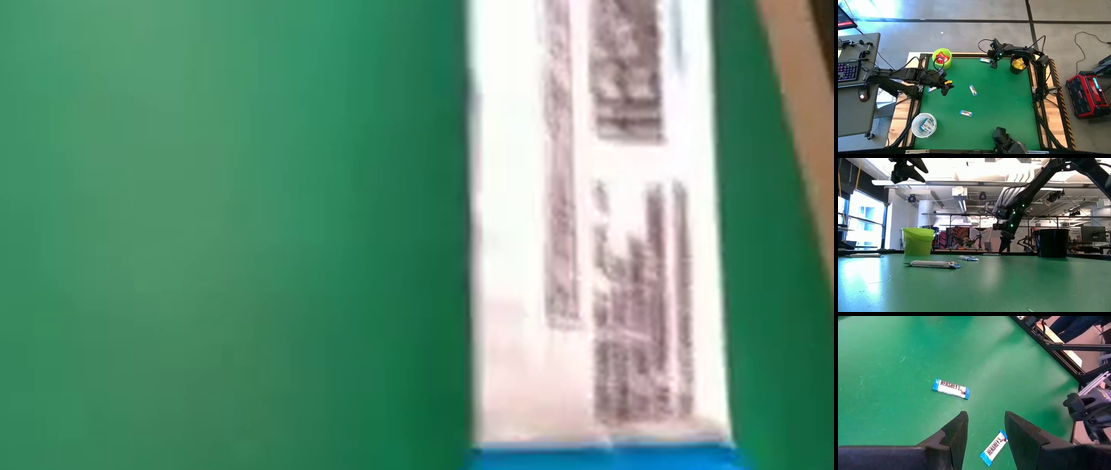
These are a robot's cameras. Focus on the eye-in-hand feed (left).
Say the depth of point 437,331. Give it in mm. 127
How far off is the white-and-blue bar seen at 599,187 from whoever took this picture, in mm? 122
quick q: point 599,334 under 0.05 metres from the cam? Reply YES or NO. NO
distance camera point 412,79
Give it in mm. 134
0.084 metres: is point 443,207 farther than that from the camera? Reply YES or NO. YES
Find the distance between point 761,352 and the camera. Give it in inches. 5
